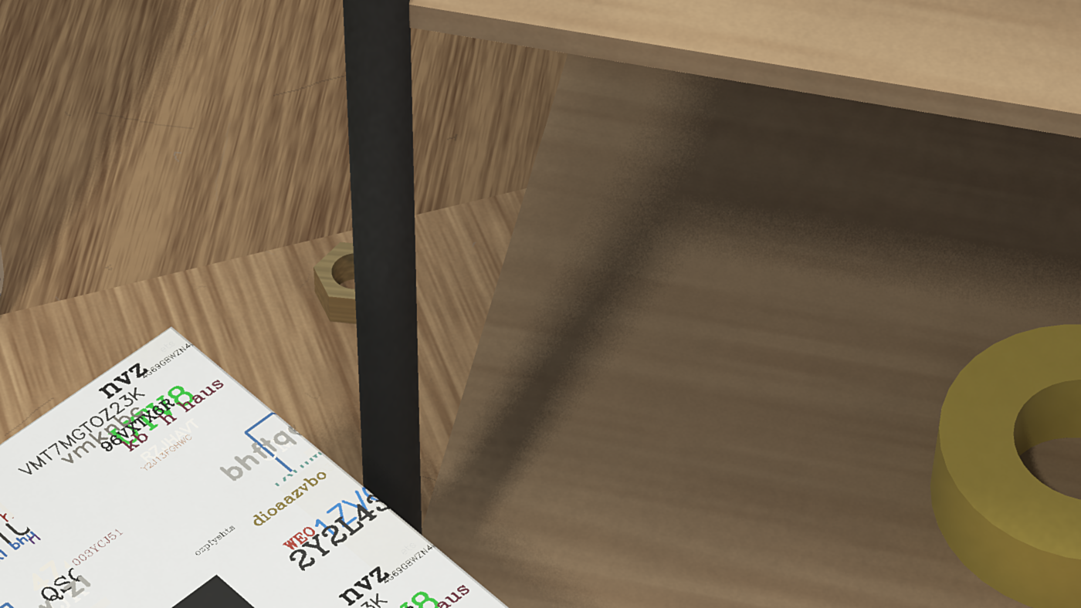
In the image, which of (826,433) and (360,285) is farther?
(826,433)

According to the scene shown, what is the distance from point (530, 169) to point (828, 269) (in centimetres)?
7.5

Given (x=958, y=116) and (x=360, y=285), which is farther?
(x=360, y=285)

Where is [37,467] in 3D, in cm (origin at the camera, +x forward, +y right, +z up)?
(61.9, -8.8, -2.9)

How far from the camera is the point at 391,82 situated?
23.38 inches

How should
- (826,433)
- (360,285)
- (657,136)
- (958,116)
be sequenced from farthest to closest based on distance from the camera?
(657,136)
(826,433)
(360,285)
(958,116)

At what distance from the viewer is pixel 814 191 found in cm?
79.3

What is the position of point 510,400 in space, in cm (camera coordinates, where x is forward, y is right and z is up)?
(75.2, -0.6, -2.0)

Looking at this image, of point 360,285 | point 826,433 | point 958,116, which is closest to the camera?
point 958,116

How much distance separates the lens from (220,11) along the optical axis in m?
0.84

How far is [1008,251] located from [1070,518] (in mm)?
91

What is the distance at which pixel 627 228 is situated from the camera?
785mm

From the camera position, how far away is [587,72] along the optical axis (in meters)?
0.82

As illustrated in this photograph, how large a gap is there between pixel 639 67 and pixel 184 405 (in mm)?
220

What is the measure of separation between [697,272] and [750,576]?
0.08m

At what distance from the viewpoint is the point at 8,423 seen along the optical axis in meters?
0.75

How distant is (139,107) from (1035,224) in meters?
0.21

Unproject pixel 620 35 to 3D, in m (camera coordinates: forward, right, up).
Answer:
(0.581, 0.013, 0.044)

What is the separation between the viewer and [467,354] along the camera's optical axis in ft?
2.52

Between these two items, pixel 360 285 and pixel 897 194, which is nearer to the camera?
pixel 360 285

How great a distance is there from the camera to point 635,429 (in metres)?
0.75

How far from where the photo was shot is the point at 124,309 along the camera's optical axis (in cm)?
77.4

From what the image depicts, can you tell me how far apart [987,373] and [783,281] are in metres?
0.06
